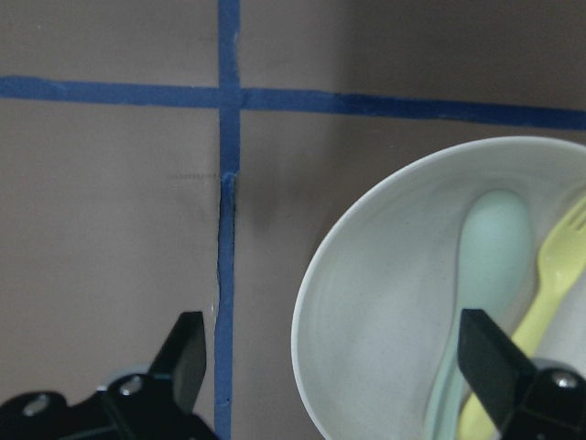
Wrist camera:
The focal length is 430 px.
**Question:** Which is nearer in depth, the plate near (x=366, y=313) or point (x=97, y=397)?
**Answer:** point (x=97, y=397)

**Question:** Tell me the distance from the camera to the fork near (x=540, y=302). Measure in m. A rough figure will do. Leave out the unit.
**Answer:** 0.22

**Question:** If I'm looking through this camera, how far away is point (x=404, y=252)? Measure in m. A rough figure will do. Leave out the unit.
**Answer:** 0.23

